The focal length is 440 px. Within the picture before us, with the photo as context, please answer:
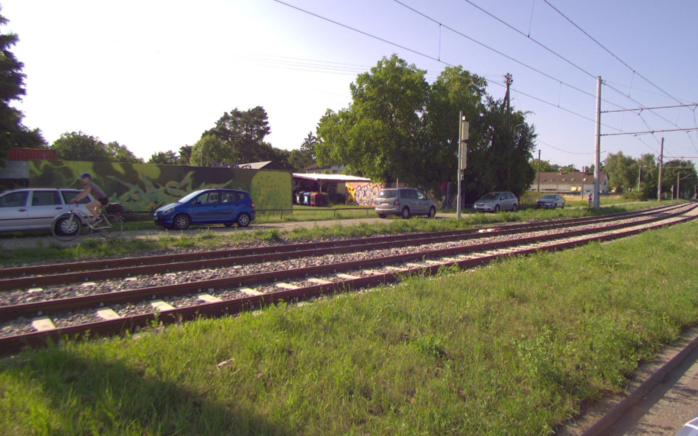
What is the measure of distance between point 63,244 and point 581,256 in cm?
1187

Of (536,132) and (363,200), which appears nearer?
(536,132)

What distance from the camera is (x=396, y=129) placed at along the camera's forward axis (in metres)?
35.9

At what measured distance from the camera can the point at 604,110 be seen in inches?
1323

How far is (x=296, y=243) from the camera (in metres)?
11.5

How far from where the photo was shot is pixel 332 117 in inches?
1634

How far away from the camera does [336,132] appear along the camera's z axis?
3879 centimetres

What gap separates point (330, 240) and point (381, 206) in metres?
11.4

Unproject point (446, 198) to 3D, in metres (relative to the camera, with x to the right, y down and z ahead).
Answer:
(8.44, -1.65, 38.13)

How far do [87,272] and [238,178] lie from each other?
21.6 m

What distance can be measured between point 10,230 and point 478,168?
109ft

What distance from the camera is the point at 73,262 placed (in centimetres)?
870

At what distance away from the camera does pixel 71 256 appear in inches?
354

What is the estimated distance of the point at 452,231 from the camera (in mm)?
16271

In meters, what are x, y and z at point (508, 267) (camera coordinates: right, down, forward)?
(2.40, 0.72, 6.71)

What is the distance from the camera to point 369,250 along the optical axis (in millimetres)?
10911

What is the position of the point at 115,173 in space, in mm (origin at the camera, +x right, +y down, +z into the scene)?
(-12451, -2278, 23423)

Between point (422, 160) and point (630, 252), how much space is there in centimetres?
2970

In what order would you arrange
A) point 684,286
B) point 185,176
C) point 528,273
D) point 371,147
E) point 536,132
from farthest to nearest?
point 536,132
point 371,147
point 185,176
point 684,286
point 528,273

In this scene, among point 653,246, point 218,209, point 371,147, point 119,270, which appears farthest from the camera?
point 371,147

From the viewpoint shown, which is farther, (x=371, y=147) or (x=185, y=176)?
(x=371, y=147)

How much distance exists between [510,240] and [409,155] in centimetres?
2456

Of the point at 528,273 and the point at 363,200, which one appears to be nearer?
the point at 528,273
